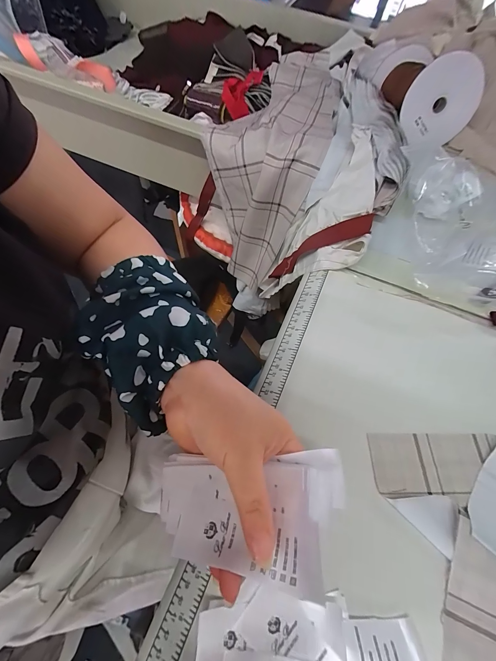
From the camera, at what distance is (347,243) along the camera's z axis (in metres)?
0.341

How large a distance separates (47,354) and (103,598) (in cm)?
30.3

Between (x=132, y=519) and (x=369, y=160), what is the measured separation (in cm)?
53.7

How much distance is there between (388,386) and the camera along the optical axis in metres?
0.292

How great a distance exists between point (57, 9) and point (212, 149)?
0.654 meters

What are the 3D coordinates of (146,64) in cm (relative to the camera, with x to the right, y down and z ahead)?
(-26.4, -69.7, 74.1)

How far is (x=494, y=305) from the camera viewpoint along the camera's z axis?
1.057ft

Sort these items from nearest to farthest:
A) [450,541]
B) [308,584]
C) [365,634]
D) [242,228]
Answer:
[308,584] < [365,634] < [450,541] < [242,228]

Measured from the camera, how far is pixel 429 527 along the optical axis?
0.756 ft

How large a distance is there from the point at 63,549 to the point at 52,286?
0.267 metres

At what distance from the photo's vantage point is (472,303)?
0.328 metres

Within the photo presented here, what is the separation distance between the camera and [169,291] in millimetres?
249

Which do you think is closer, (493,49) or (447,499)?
(447,499)

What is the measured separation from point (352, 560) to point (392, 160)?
1.468 ft

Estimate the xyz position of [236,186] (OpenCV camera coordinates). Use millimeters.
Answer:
(-19, -244, 478)

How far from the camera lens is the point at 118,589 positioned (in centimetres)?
32.7

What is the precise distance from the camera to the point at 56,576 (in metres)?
0.292

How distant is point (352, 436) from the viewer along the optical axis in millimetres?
264

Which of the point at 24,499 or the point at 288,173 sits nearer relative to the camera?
the point at 24,499

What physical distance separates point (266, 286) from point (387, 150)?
26.6 centimetres

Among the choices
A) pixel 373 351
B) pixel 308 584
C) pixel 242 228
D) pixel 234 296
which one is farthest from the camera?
pixel 234 296

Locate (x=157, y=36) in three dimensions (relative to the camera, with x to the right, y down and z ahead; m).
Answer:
(-0.238, -0.778, 0.748)

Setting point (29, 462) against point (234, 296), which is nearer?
point (29, 462)
